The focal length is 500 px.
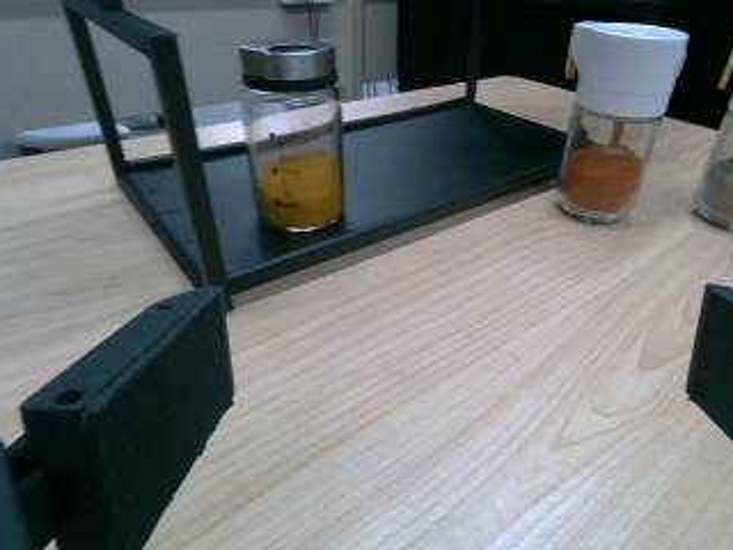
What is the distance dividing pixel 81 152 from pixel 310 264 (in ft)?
1.043

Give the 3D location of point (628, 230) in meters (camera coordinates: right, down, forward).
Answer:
(0.214, -0.037, 0.390)

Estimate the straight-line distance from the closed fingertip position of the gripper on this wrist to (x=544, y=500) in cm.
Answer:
12.4

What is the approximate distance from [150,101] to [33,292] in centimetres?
145.7

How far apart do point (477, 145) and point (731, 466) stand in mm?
406

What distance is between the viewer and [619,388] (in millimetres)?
241

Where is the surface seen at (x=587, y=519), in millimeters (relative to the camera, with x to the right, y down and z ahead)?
(85, 94, 184)

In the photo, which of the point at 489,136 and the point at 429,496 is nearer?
the point at 429,496

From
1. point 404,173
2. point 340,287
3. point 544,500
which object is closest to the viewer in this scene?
point 544,500

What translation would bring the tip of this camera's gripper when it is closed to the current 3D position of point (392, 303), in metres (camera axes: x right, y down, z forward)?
(-0.002, 0.010, 0.188)

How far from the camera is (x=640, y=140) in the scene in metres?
0.371

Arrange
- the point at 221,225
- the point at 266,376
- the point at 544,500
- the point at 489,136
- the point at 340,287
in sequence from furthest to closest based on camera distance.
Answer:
the point at 489,136, the point at 221,225, the point at 340,287, the point at 266,376, the point at 544,500

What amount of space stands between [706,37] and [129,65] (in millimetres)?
1466

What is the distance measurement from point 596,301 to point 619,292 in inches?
0.87

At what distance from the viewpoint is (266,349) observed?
0.868ft

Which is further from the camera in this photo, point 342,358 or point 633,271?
point 633,271

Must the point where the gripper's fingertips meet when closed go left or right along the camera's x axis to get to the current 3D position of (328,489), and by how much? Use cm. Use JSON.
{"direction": "left", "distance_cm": 3.3}

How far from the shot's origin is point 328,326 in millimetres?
283

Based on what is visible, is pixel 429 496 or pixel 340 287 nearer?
pixel 429 496

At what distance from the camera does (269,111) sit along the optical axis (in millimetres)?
335

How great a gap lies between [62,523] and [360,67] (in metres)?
1.945

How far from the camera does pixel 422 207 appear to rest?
391 mm

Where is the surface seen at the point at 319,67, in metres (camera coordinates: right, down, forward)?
(-0.030, -0.134, 0.325)

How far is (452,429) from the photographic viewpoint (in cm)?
22.0

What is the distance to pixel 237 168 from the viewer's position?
48.0 cm

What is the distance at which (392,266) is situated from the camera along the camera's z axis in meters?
0.337

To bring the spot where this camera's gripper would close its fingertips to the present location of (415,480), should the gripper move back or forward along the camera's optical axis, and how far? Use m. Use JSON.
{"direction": "forward", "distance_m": 0.087}
